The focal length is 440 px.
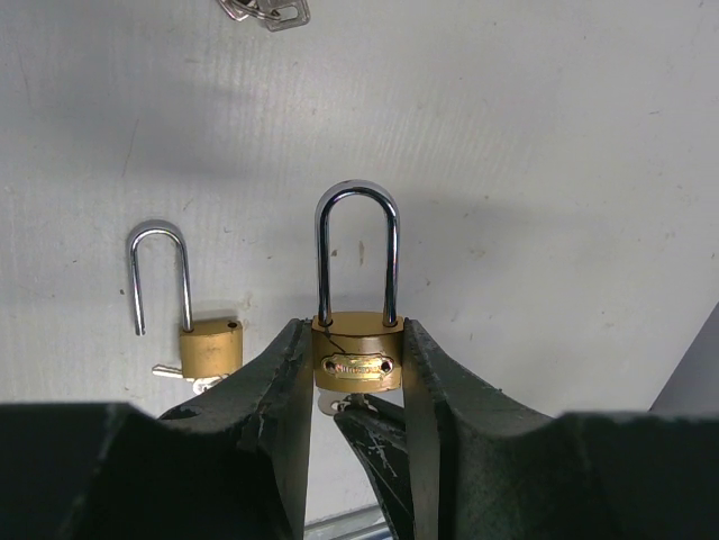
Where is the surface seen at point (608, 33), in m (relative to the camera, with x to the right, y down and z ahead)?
(0.141, -0.137, 0.248)

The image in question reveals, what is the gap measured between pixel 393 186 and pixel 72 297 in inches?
6.23

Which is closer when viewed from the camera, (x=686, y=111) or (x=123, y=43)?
(x=123, y=43)

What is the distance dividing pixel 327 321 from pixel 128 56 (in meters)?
0.119

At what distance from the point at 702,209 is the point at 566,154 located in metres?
0.203

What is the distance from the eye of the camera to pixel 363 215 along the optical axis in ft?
0.762

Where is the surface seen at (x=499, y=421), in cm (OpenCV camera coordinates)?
(2.1, 2.2, 6.6)

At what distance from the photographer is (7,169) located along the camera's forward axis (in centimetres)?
15.6

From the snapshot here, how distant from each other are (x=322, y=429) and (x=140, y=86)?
0.750ft

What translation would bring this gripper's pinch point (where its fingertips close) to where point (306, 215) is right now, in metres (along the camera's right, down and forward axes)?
(-0.027, -0.047, 0.068)

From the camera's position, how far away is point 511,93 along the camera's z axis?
0.238 metres

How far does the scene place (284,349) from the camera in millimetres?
111

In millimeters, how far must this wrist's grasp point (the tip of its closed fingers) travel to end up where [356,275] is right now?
101

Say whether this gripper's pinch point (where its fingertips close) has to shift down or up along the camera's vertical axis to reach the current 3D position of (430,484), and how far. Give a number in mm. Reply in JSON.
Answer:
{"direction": "down", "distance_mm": 24}

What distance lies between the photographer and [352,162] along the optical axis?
0.215 meters

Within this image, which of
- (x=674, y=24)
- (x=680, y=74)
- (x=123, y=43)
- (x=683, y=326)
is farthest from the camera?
(x=683, y=326)

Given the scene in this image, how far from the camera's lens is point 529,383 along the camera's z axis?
1.288ft

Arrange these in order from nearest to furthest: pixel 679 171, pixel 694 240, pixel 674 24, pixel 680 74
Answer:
pixel 674 24 → pixel 680 74 → pixel 679 171 → pixel 694 240

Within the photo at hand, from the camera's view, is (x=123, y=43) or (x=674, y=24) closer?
(x=123, y=43)

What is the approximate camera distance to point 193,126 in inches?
6.96

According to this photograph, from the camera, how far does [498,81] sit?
0.231 m

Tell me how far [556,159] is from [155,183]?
0.232 meters

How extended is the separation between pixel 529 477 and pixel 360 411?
0.141 m

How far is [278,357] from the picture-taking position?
0.345ft

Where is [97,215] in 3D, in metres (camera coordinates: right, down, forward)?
(-0.106, -0.024, 0.176)

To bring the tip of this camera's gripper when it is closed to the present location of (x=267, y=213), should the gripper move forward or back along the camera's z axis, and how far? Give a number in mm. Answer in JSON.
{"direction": "forward", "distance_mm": 59}

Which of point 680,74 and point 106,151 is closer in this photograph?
point 106,151
